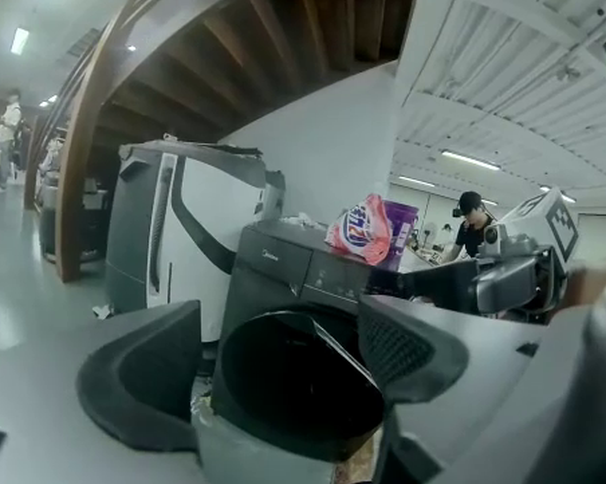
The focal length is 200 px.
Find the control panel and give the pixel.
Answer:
(311, 279)

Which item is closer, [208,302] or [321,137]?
[208,302]

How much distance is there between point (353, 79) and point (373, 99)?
0.938 ft

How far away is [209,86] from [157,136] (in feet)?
2.295

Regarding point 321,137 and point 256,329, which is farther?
point 321,137

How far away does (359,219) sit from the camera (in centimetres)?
52.9

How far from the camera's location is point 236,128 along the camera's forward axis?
1793 mm

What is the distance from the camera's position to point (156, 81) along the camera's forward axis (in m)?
0.861

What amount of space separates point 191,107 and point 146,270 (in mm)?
1344

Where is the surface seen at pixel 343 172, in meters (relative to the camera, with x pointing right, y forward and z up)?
(0.389, 1.791, 0.636)

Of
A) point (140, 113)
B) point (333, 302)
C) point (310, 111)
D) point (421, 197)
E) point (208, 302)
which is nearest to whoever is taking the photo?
point (333, 302)

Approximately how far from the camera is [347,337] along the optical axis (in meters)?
0.470

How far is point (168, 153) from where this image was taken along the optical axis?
0.633 metres

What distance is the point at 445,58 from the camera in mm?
1268

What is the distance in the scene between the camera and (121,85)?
0.717m

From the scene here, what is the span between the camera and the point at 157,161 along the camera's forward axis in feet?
2.076

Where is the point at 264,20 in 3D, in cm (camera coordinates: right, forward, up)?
(-18.8, 72.5, 125.4)

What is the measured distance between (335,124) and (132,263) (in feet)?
6.200
